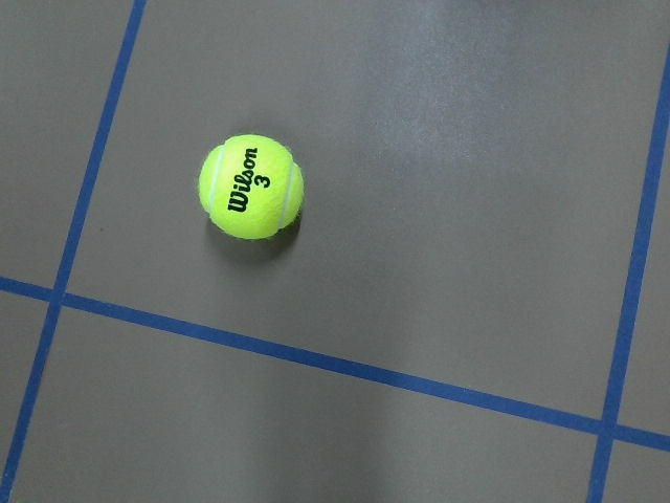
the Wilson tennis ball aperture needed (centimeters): 6.4
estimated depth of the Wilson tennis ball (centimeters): 29.6
